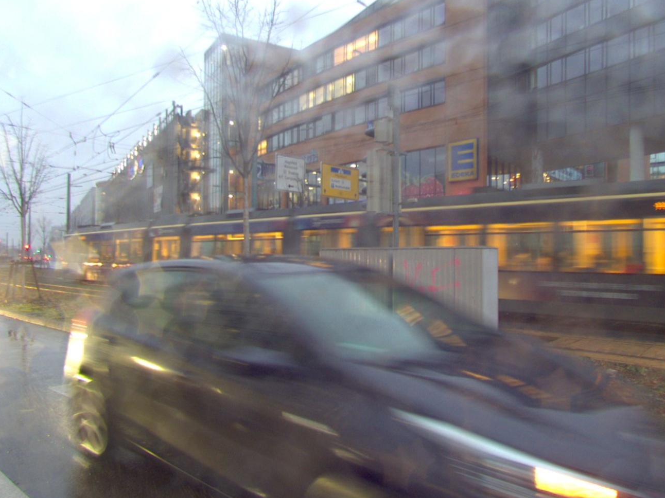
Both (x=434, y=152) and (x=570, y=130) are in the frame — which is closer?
(x=570, y=130)

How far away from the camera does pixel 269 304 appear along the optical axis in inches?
160

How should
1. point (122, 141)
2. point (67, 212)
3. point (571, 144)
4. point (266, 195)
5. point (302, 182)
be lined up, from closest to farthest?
point (122, 141) < point (302, 182) < point (571, 144) < point (67, 212) < point (266, 195)

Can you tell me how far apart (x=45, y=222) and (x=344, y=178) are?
40.3 meters

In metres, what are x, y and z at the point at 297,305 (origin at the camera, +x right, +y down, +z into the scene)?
(-0.29, 0.46, 4.29)

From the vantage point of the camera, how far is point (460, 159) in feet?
130

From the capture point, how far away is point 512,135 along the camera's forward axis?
4008 centimetres

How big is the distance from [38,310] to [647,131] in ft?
121

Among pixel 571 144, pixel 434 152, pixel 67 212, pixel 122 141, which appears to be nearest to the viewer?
pixel 122 141

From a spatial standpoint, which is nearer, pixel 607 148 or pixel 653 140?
pixel 653 140

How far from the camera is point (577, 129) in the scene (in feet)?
115

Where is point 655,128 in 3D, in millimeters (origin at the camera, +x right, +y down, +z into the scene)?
(21451, -7750, 33870)

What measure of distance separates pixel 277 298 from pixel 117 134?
20497 mm

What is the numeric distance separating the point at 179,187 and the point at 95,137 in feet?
186

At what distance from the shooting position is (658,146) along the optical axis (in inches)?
1528

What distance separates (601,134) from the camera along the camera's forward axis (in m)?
35.2

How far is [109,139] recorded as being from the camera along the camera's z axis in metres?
21.4

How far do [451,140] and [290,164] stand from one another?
1585cm

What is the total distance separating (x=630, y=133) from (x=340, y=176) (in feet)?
65.5

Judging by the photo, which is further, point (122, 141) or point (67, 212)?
point (67, 212)

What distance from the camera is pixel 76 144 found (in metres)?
24.9

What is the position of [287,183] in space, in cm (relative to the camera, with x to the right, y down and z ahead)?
(-267, -374, 3037)

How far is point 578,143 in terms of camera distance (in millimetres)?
38068
